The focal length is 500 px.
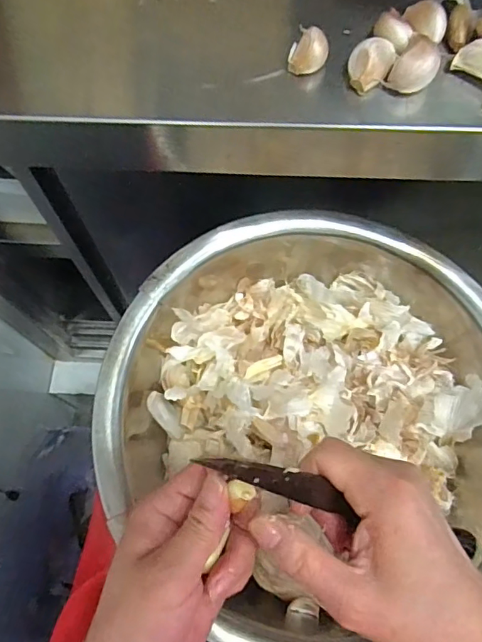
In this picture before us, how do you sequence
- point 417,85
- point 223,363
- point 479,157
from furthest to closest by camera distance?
point 479,157, point 223,363, point 417,85

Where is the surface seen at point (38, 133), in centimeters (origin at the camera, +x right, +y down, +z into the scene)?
(-16.8, -15.6, 41.5)

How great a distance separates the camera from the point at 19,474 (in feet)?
2.499

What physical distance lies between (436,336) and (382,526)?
0.239 m

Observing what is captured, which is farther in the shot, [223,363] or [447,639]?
[223,363]

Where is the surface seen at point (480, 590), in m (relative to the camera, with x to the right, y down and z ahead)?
(0.114, 0.128, 0.238)

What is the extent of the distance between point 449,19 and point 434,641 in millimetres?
340

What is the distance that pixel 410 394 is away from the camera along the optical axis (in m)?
0.417

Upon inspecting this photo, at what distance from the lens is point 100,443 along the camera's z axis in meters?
0.341

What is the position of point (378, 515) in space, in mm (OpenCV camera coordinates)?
(64, 91, 233)

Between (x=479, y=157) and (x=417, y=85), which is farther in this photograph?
(x=479, y=157)

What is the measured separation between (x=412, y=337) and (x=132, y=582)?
0.292 metres

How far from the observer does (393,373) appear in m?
0.423

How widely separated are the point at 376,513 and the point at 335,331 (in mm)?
204

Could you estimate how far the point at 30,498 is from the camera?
2.554 feet

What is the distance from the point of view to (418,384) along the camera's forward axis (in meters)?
0.418

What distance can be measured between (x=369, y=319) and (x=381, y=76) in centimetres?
19.8

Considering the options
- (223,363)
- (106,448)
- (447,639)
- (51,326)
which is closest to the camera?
(447,639)

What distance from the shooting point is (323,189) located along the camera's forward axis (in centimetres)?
54.0

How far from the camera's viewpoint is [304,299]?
1.443 feet

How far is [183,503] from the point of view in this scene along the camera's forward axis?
0.269m

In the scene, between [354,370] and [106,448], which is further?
[354,370]
